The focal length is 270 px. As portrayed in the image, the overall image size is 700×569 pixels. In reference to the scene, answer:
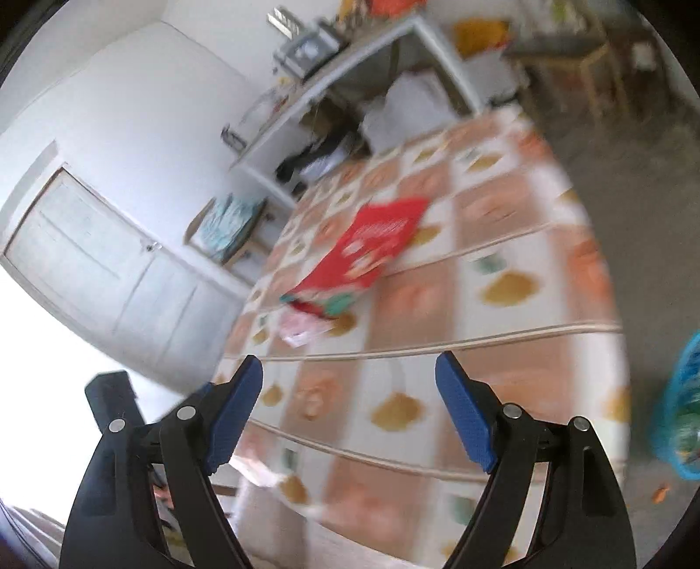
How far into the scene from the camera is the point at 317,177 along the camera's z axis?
1376mm

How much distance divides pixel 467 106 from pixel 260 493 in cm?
179.5

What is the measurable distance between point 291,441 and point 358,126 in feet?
4.999

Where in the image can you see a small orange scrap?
[661,493]

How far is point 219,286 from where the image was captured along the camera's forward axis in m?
1.876

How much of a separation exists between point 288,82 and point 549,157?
155.3 centimetres

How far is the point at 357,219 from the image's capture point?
424 millimetres

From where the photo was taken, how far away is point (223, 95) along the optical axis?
1753 mm

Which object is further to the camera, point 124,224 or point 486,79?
point 124,224

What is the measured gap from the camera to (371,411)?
0.715ft

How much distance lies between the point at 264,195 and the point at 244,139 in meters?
0.725

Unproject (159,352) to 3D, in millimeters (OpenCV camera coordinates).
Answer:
(-1294, 432, 1508)

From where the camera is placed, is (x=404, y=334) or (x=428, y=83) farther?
(x=428, y=83)

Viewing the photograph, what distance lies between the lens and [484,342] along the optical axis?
0.182 m

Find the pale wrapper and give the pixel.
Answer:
(302, 326)

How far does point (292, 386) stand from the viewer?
310 millimetres

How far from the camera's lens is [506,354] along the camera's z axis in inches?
6.44

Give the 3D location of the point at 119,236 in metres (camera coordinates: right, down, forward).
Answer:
(-1.614, -0.382, 1.384)
